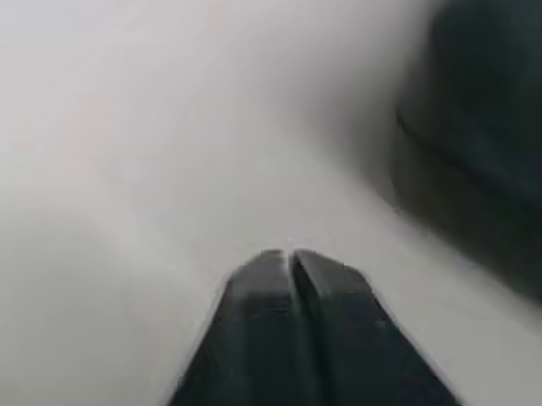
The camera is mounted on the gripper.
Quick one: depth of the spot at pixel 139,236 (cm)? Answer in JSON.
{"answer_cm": 15.7}
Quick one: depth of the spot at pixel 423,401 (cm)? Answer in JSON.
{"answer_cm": 6.5}
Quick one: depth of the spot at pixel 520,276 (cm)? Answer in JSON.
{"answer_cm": 15.8}
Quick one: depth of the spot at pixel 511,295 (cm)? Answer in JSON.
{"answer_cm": 15.6}
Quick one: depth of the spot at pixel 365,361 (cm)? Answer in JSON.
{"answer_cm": 6.7}
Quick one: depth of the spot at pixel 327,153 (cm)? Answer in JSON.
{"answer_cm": 17.1}
